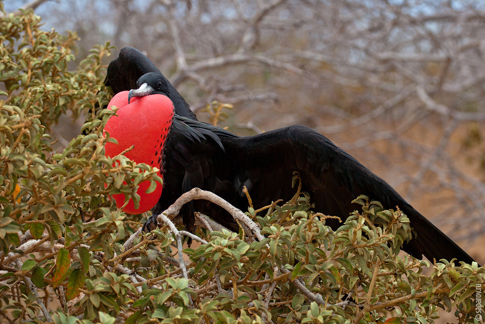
- the frigatebird at [261, 166] depth (from camera): 1.4 metres
